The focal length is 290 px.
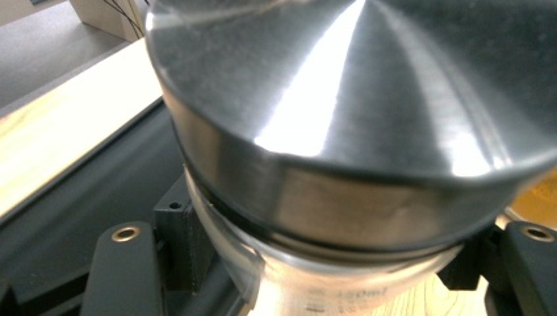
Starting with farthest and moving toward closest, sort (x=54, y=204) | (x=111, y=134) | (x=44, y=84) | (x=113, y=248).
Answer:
(x=44, y=84) > (x=111, y=134) > (x=54, y=204) > (x=113, y=248)

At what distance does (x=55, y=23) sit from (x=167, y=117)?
209.9 cm

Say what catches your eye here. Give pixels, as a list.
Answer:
- brushed steel lid (342, 124)

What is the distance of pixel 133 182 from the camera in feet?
0.816

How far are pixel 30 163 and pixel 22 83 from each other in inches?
61.25

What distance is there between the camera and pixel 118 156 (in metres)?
0.267

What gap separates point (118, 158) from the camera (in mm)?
265

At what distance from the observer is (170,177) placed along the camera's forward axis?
0.252 metres

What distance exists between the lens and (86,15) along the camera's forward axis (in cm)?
168.6

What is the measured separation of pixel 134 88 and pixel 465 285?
14.13 inches

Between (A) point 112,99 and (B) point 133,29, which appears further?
(B) point 133,29

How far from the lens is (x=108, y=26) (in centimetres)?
163.9

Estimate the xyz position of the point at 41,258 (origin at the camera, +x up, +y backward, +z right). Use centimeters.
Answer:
(-7.3, -20.7, -17.3)

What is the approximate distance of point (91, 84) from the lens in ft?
1.126

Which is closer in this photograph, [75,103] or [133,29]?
[75,103]

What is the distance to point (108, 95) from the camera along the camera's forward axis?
12.98 inches

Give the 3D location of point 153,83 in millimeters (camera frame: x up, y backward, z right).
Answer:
(89, -341, -151)

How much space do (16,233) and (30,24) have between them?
2.207 metres
